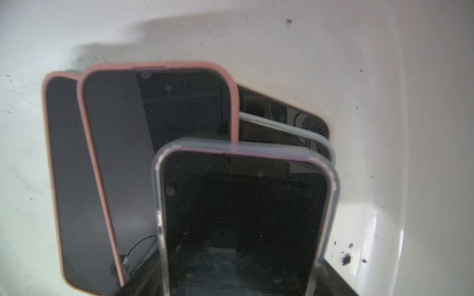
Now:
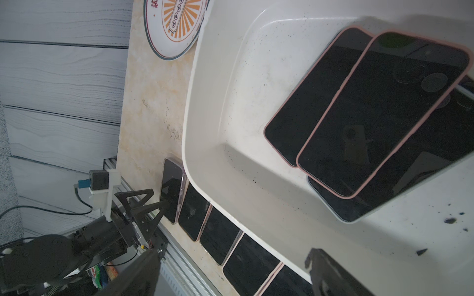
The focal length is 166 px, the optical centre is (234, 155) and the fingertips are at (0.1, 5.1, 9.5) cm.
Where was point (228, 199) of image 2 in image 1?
out of view
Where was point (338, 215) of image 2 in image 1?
out of view
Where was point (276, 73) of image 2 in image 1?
[34, 175]
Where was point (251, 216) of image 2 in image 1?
out of view
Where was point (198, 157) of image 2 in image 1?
out of view
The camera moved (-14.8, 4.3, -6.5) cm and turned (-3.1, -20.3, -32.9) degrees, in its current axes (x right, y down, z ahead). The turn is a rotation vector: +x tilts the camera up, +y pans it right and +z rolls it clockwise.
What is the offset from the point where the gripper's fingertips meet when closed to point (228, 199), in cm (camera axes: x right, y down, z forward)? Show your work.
Same point in image 1: out of view, so can't triangulate
Depth: about 24.0 cm
Right of the camera: about -0.9 cm
Down from the camera: about 5.9 cm
Offset = (right, down, depth) - fingertips = (-0.9, 5.9, 24.0) - (0.1, 5.1, 9.5) = (-1.0, 0.8, 14.5) cm
Would the fingertips close on that exact spot? no
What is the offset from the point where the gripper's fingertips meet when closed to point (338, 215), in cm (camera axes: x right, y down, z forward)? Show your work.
Same point in image 1: out of view, so can't triangulate
Depth: about 20.0 cm
Right of the camera: about 12.5 cm
Down from the camera: about 6.7 cm
Offset = (right, down, depth) - fingertips = (12.5, 6.7, 20.0) - (0.1, 5.1, 9.5) = (12.4, 1.6, 10.5) cm
Would the fingertips close on that exact spot? no
